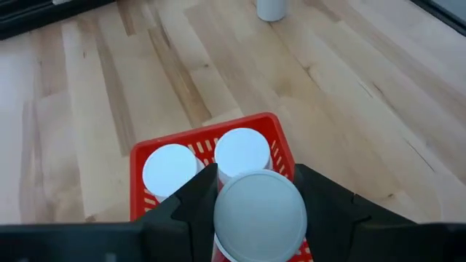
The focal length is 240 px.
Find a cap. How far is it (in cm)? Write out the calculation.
Pixel: (259, 212)
Opposite edges: (214, 215), (306, 215)
Span in the image = 306 - 214 = 92 px
True span ≈ 3.4 cm
Distance from the camera = focal length · true span / span in the image = 240 · 3.4 / 92 = 8.9 cm
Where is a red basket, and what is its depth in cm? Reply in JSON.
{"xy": [199, 138], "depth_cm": 17.6}
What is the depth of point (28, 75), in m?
0.308
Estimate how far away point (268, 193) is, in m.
0.091
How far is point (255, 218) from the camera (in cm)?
8.7
